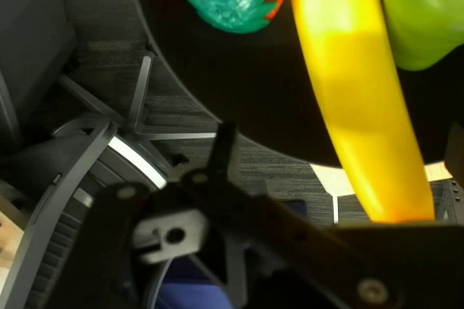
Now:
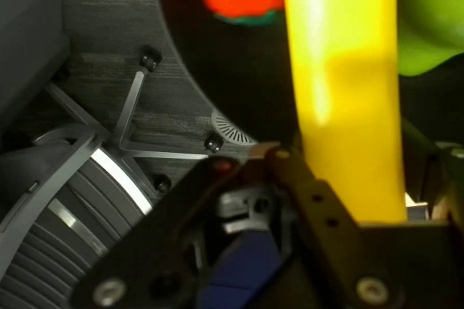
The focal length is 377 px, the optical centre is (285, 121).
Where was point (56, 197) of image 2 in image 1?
[80, 186]
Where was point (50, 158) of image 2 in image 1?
[70, 149]
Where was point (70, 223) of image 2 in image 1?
hidden
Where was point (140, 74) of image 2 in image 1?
[147, 59]
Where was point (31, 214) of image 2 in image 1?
[58, 204]
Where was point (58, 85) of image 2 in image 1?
[69, 76]
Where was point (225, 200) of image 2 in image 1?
moved
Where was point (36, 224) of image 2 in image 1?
[65, 213]
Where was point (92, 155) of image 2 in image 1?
[109, 143]
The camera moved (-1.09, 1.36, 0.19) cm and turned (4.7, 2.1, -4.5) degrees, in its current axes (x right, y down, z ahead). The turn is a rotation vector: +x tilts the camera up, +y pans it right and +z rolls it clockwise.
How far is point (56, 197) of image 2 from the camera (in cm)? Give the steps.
Same point in image 1: (80, 186)
Lens distortion: small
Corrected for the turn = (80, 186) rotated by (-4.7, -2.1, 4.5) degrees = (52, 202)
Parallax in y = 202 - 197 = 5 px, too small to triangulate
Depth ~ 90.9 cm
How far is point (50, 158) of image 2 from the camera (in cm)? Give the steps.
Same point in image 1: (70, 149)
Lens distortion: small
Corrected for the turn = (70, 149) rotated by (-4.7, -2.1, 4.5) degrees = (47, 163)
Parallax in y = 163 - 158 = 5 px, too small to triangulate
Depth ~ 96.8 cm
